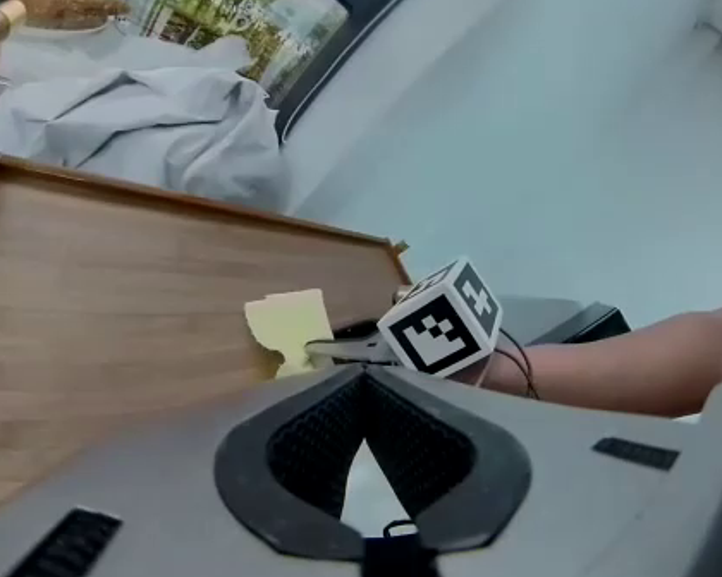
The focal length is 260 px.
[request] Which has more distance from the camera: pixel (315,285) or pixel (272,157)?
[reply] In this photo, of pixel (272,157) and pixel (315,285), the more distant one is pixel (272,157).
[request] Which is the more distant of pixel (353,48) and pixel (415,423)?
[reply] Of the two, pixel (353,48) and pixel (415,423), the farther is pixel (353,48).
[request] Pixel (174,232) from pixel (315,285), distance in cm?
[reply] Pixel (315,285) lies at a distance from pixel (174,232) of about 19.6 centimetres.
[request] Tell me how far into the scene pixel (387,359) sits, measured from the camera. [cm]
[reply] The distance between the camera and pixel (387,359) comes out to 21.5 centimetres.
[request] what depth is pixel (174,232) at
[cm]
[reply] Pixel (174,232) is at a depth of 24.0 centimetres.
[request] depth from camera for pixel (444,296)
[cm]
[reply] The camera depth at pixel (444,296) is 18.0 centimetres.
